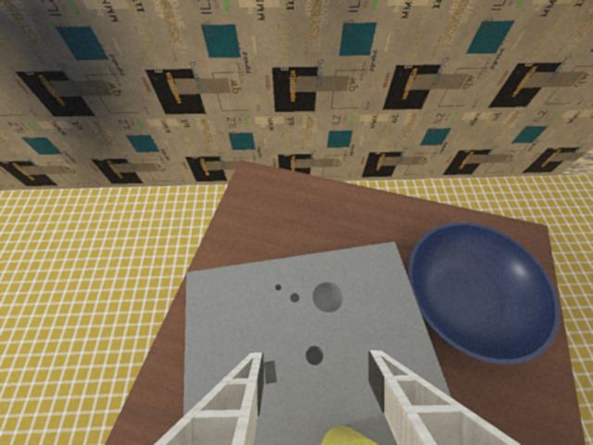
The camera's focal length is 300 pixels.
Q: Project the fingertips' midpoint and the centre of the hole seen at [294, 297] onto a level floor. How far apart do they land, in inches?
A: 2.1 inches
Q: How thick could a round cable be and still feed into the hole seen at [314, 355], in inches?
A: 0.5 inches
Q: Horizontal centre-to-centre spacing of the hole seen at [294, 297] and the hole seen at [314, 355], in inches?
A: 1.6 inches
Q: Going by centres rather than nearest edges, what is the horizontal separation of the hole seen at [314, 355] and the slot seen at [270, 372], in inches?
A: 1.2 inches
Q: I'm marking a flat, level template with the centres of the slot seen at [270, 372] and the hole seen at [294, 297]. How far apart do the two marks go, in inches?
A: 2.0 inches
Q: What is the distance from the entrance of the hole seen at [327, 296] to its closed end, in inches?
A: 0.3 inches
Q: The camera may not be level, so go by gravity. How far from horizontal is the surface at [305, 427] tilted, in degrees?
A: 0 deg
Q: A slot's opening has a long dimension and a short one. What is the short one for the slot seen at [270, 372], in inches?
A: 0.3 inches
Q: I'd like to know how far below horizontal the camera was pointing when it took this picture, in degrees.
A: 60 deg
